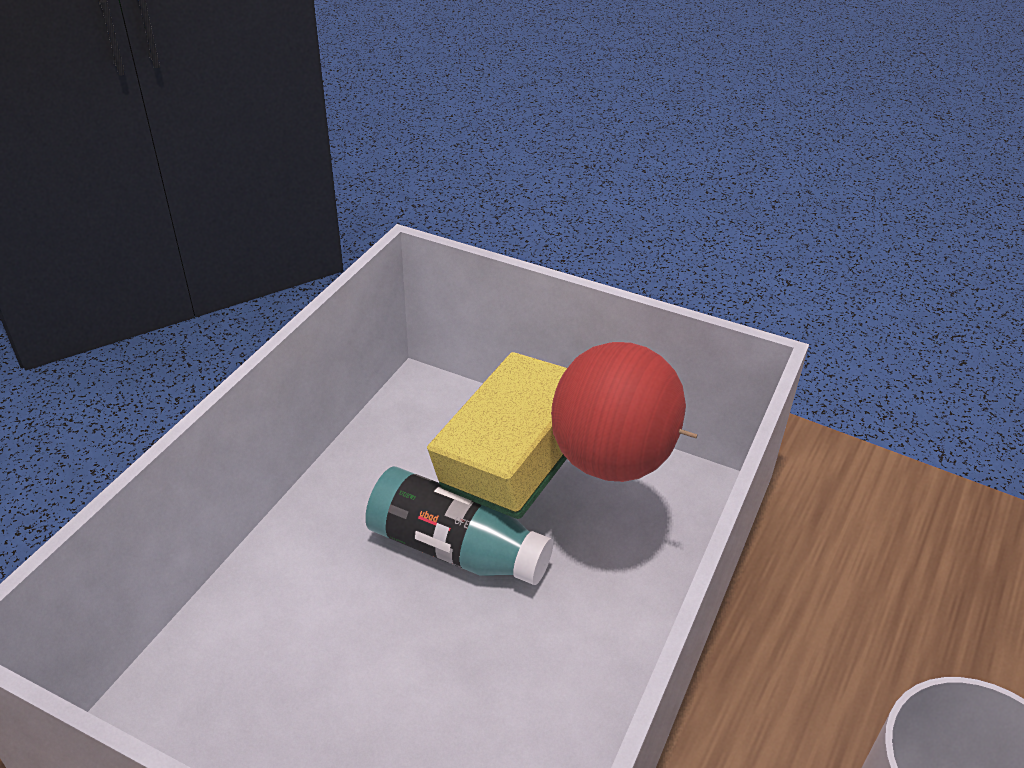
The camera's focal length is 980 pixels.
the spot at column 713, row 64 depth from viewpoint = 3.12 metres
depth excess of the spot at column 743, row 189 over the sponge located at column 502, row 438 = 1.94 metres
the bottle located at column 454, row 528 vs the spot at column 642, row 229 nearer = the bottle located at column 454, row 528
measured depth of the spot at column 83, row 495 = 1.68 metres
depth of the spot at column 299, row 329 = 0.62 metres
the spot at column 629, row 601 camera distance = 0.61 metres
the spot at column 146, row 728 observed depth = 0.53 metres
